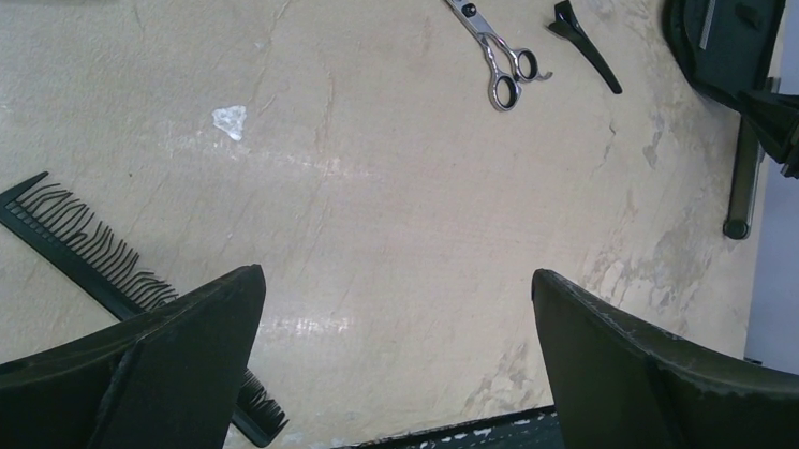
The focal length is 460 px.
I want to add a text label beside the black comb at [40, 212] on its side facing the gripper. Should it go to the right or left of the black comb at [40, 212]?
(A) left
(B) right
(B) right
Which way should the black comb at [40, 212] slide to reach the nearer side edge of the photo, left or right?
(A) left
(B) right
(A) left
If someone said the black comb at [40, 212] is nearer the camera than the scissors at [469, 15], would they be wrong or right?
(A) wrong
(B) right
(B) right
